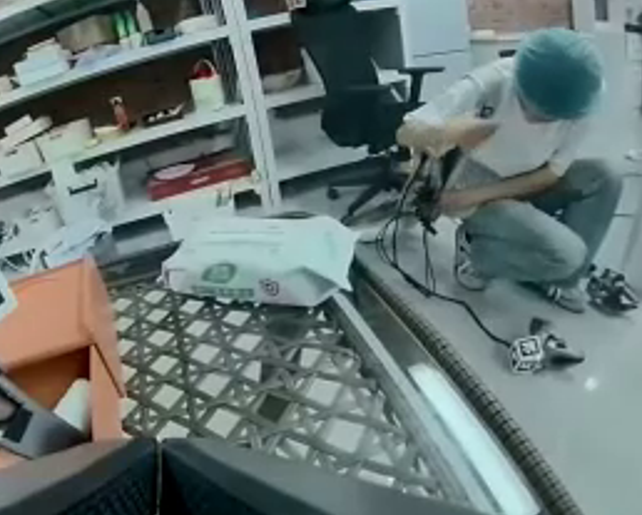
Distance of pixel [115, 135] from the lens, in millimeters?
1775 millimeters
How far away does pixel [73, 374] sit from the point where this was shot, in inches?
9.6 inches
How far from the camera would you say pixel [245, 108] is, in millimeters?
1957 millimeters
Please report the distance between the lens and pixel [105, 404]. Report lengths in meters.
0.230 meters
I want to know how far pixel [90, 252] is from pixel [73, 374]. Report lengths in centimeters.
156.6 centimeters
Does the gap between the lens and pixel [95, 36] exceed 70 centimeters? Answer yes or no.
yes
